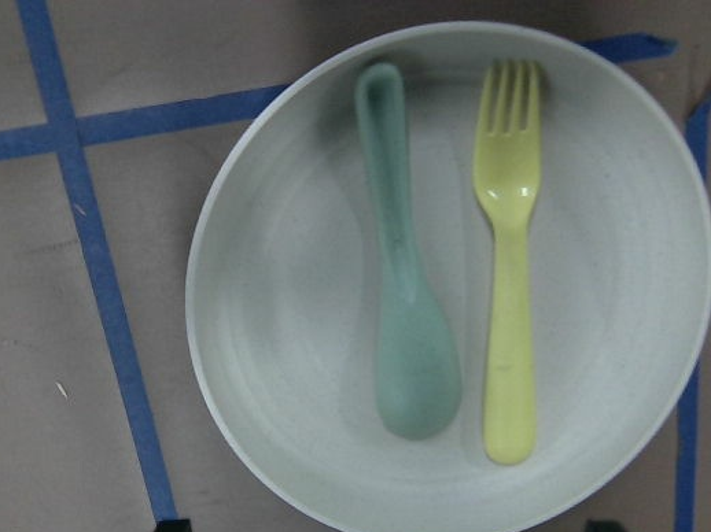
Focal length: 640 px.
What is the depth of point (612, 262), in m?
0.267
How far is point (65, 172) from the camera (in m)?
0.241
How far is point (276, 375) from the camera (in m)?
0.274
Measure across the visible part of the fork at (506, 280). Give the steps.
Real span ≈ 16.2 cm
Opposite edges: (506, 62), (506, 464)
Span in pixels = 464 − 62 = 402 px
